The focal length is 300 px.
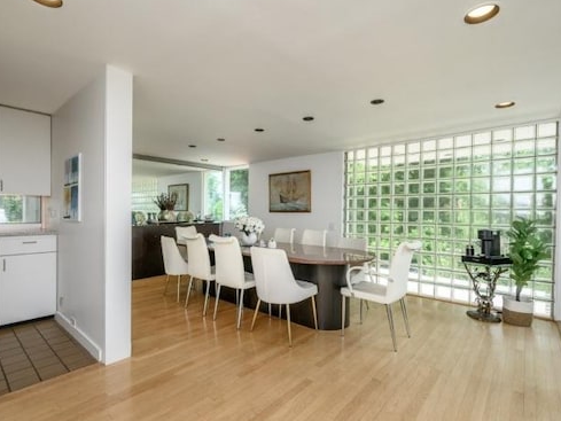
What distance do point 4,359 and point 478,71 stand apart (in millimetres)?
4305

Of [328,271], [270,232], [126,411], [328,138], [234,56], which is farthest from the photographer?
[270,232]

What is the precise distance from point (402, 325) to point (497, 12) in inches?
109

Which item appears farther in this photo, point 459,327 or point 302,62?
point 459,327

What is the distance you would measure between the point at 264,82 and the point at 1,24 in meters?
1.71

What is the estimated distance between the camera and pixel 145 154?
5647mm

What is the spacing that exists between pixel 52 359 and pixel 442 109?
427 centimetres

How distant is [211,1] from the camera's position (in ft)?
5.17

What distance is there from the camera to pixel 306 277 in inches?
130

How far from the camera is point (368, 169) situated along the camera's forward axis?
502cm

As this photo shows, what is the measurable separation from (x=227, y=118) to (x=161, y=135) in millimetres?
1345

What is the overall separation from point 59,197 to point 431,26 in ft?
11.8

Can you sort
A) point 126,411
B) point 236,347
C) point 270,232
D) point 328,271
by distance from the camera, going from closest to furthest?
point 126,411 < point 236,347 < point 328,271 < point 270,232

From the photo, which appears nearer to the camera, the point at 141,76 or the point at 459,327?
the point at 141,76

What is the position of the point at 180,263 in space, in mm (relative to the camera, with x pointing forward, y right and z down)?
(3840, -1283, 677)

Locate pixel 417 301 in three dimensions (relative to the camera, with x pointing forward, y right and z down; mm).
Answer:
(4192, 1853, 1238)

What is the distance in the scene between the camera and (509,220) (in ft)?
12.4

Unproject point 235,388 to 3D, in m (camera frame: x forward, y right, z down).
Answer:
(2.00, -0.30, 1.18)

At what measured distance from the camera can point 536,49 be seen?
209 centimetres

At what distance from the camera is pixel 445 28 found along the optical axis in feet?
5.98

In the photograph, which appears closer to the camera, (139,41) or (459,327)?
(139,41)

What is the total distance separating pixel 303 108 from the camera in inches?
128

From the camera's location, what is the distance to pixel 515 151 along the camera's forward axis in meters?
3.77
